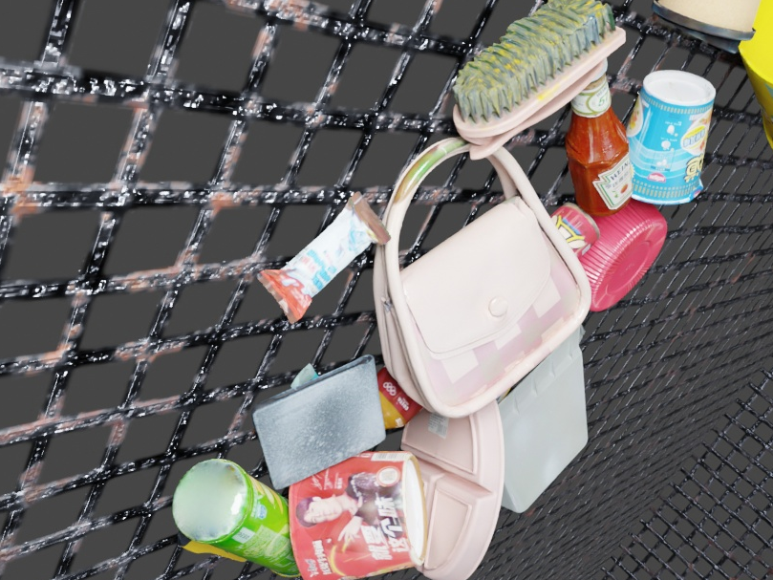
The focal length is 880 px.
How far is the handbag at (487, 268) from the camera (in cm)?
75.2
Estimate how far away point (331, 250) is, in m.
0.640
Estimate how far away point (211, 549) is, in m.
0.857
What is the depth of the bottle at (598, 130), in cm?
81.1
